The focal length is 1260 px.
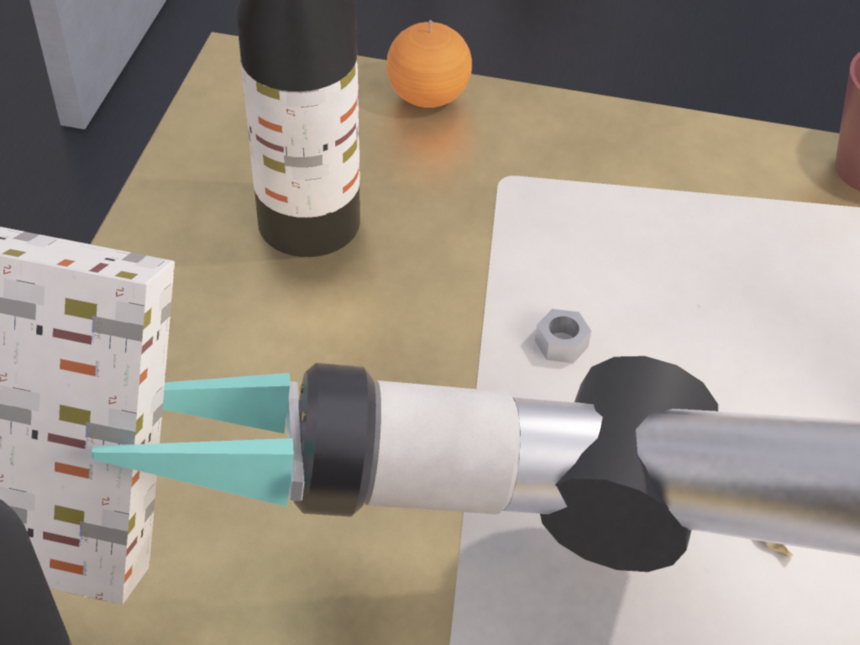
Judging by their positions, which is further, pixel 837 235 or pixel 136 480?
pixel 837 235

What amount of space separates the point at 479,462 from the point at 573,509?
60 mm

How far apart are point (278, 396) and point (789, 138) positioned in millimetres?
533

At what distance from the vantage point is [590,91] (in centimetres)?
218.7

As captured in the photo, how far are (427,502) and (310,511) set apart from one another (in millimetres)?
60

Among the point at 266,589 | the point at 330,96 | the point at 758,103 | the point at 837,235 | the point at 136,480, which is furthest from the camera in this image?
the point at 758,103

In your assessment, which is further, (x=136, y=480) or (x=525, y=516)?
(x=525, y=516)

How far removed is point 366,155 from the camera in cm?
98.7

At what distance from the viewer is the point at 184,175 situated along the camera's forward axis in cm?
96.5

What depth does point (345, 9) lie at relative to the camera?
784 millimetres

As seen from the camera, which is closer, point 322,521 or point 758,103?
point 322,521

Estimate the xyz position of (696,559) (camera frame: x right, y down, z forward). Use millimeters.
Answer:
(159, 142, 754)

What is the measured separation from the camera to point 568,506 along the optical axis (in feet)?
2.163

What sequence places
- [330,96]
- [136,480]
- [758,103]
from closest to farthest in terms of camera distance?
1. [136,480]
2. [330,96]
3. [758,103]

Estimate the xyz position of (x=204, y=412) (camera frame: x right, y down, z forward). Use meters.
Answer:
(-0.121, 0.049, 0.679)

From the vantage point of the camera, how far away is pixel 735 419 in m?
0.616

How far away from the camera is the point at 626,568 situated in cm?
68.2

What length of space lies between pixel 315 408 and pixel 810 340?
40.5 centimetres

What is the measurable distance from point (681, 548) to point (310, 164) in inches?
14.28

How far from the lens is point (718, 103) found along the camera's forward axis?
217.5 cm

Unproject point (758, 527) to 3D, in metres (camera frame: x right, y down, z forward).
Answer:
(0.154, 0.096, 0.592)

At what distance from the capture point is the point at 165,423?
0.811 meters

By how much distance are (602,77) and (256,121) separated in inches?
57.98
